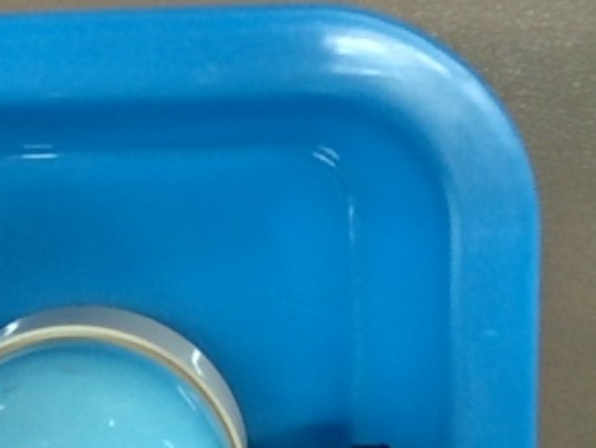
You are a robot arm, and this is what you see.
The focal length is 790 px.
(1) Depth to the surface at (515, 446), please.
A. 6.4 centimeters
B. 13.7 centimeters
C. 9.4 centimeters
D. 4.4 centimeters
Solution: B
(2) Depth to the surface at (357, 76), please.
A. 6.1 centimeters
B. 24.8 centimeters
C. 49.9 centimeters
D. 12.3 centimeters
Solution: D
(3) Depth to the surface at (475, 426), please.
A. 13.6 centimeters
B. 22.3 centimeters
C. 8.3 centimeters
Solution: A
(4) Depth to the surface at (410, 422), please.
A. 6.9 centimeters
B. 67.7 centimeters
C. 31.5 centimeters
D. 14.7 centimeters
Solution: D
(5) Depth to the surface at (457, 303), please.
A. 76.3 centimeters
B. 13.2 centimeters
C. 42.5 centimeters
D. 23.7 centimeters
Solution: B
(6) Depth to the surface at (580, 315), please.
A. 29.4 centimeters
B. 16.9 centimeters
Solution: B
